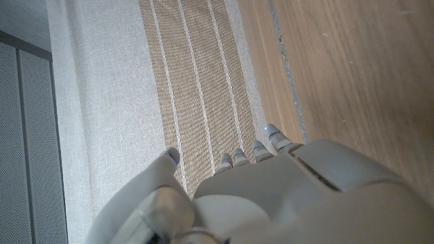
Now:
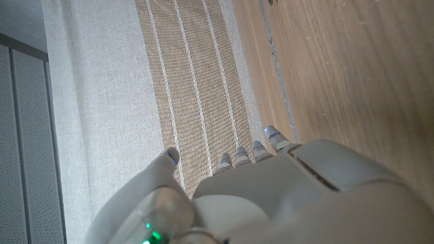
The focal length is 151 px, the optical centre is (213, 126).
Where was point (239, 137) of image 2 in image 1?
[243, 140]
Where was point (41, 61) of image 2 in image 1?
[47, 62]
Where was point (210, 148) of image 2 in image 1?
[214, 150]
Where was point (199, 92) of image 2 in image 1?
[203, 93]
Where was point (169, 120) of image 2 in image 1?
[172, 122]
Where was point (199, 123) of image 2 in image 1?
[203, 124]
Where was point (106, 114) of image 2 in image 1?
[108, 115]
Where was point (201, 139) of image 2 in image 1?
[204, 141]
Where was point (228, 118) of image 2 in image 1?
[233, 120]
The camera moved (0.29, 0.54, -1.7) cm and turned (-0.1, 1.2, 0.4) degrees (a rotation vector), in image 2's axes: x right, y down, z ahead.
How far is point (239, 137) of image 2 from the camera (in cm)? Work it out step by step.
In image 1: (243, 140)
Lens distortion: small
With the camera's turn undone = (243, 140) rotated by (0.1, -1.2, -0.4) degrees = (240, 139)
Disparity in y = 139 - 137 = 2 px, too small to triangulate
Depth by eye ≈ 53.3 cm
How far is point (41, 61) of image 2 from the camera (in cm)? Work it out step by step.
In image 1: (47, 62)
Lens distortion: small, but non-square pixels can throw off triangulation
Depth by eye ≈ 123.6 cm
